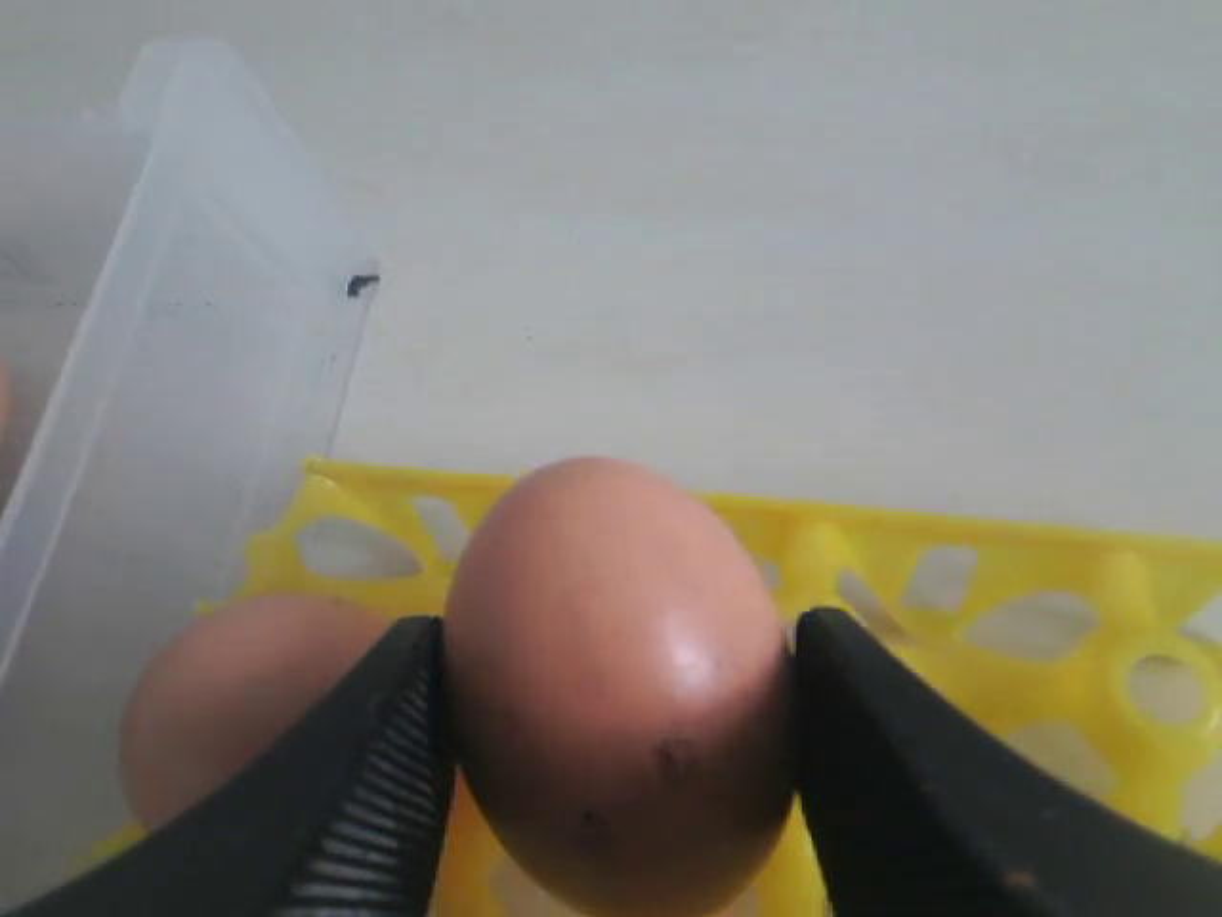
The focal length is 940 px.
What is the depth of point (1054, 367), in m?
0.204
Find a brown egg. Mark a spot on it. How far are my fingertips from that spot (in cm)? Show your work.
Where the fingertips would meet: pixel (620, 685), depth ≈ 12.0 cm
Brown egg: pixel (617, 658), depth ≈ 9.6 cm
Ahead = object depth - fingertip depth = 9.6 - 12.0 = -2.4 cm
Right of the fingertips ≈ -0.1 cm
Down from the fingertips ≈ -1.0 cm
Straight-line distance = sqrt(ahead^2 + right^2 + down^2) = sqrt((-2.4)^2 + (-0.1)^2 + (-1.0)^2) = 2.6 cm
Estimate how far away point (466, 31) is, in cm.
27.2
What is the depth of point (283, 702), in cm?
12.5
